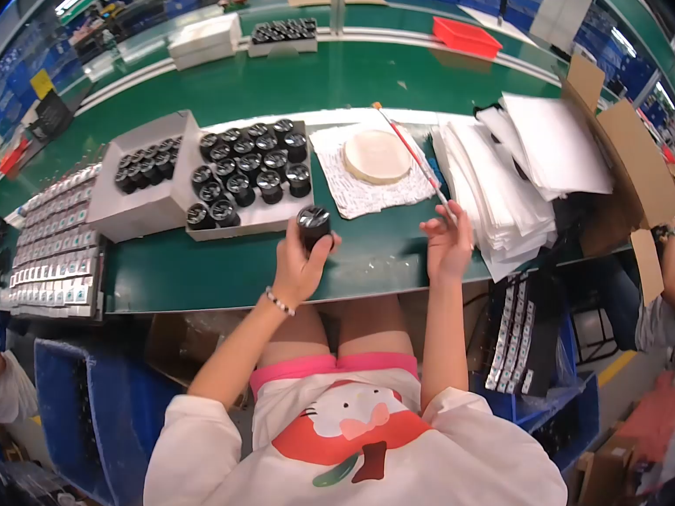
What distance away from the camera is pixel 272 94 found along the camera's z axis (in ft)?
2.014

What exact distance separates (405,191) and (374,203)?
6.4 centimetres

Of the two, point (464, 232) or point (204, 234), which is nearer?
point (464, 232)

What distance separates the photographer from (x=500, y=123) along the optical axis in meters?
0.362

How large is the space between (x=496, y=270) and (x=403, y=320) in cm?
24.2

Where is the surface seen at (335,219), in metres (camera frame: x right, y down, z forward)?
(-0.003, -0.052, 0.419)

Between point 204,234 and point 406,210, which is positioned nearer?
point 204,234

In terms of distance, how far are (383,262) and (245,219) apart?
8.96 inches

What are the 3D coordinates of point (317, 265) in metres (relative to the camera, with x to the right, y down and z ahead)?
(-0.023, 0.014, 0.302)

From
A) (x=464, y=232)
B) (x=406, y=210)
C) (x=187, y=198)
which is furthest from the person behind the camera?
(x=406, y=210)

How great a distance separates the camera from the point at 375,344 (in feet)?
1.755

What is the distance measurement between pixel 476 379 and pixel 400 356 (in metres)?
0.450

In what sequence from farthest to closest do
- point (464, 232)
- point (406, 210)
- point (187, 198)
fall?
point (406, 210), point (187, 198), point (464, 232)

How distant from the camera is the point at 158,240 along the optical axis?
426 millimetres

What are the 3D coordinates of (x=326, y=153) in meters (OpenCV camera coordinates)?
(-0.020, -0.182, 0.467)

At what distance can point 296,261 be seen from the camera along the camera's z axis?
0.996ft

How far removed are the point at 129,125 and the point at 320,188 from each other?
70.5 centimetres

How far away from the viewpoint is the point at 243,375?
298 millimetres

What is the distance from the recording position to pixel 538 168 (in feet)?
1.046

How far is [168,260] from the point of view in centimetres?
45.4

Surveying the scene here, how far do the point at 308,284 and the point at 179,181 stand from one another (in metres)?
0.261

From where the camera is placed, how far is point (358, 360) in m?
0.513
